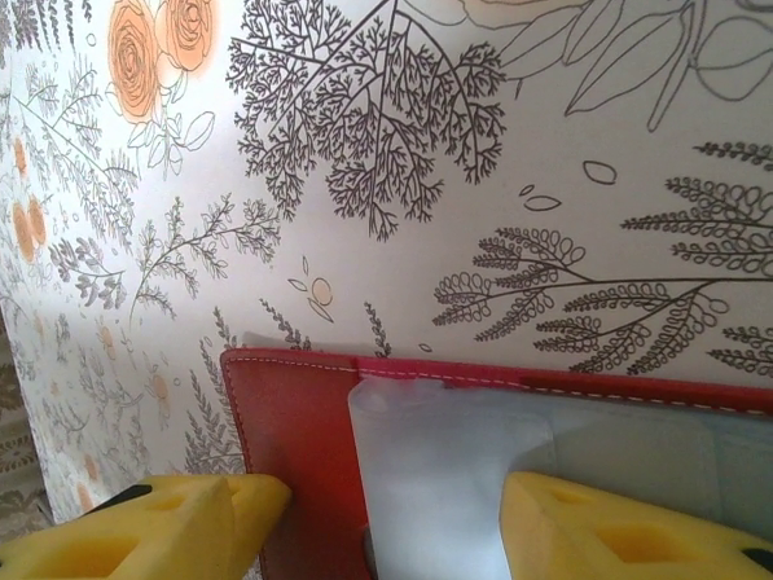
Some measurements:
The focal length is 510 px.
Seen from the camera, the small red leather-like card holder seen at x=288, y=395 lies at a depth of fourteen centimetres.
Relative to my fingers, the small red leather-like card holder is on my left.
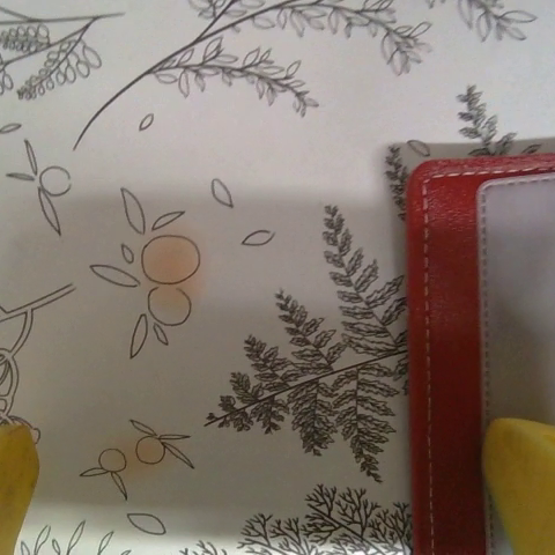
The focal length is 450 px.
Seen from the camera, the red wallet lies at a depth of nine centimetres.
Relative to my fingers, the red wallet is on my right.
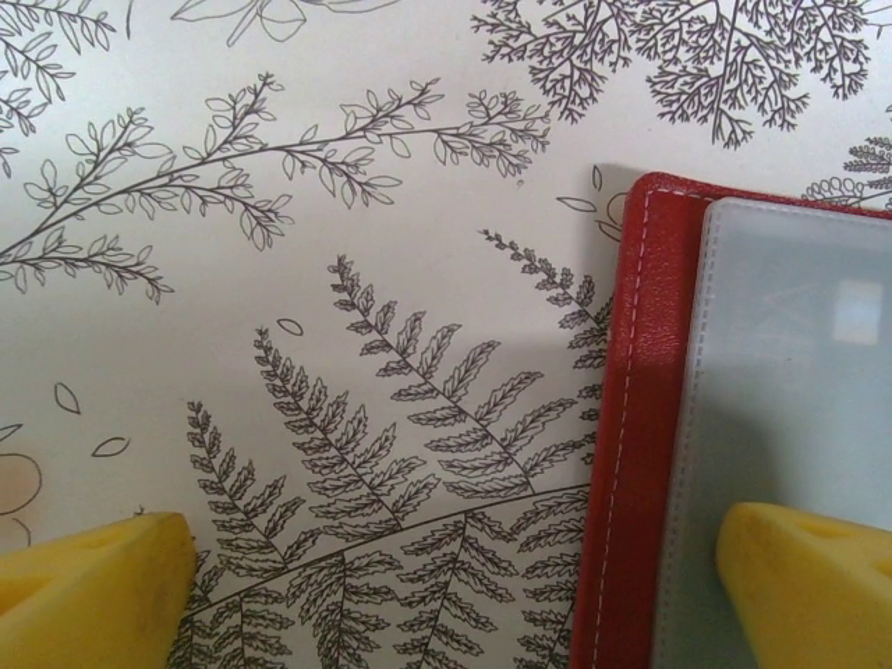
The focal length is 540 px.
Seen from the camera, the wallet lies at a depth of nine centimetres.
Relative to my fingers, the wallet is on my right.
